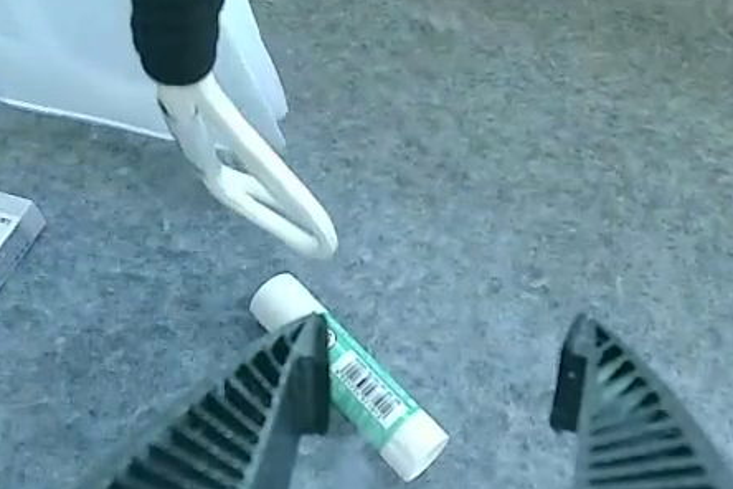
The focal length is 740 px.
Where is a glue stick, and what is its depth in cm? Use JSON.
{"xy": [385, 413], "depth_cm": 23.7}
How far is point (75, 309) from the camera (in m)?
0.272
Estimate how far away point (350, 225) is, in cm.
30.3
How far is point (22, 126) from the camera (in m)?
0.322
